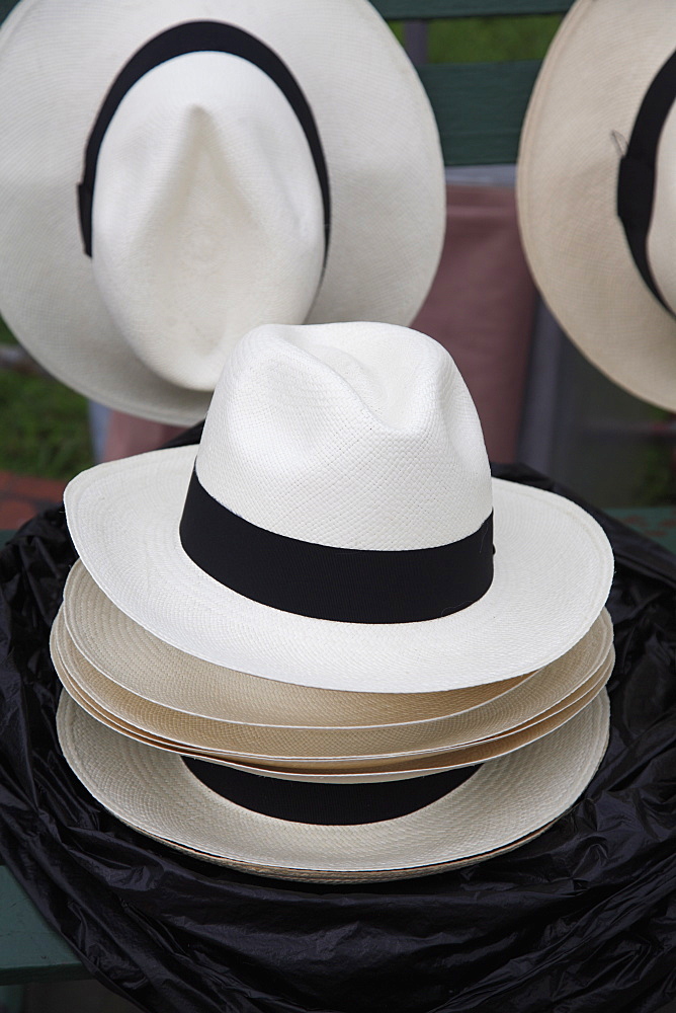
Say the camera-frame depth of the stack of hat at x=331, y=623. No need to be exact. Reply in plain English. Looking through the camera, the stack of hat at x=331, y=623 is about 80 centimetres away.
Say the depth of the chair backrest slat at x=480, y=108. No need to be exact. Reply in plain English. Looking through the camera, the chair backrest slat at x=480, y=108 is about 126 centimetres away.
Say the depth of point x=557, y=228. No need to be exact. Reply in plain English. Looking through the camera, point x=557, y=228 is about 116 centimetres away.
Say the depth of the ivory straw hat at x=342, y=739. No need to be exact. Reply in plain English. Looking through the camera, the ivory straw hat at x=342, y=739 is about 80 centimetres away.
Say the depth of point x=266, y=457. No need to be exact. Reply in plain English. Looking through the camera, point x=266, y=457 is about 80 centimetres away.
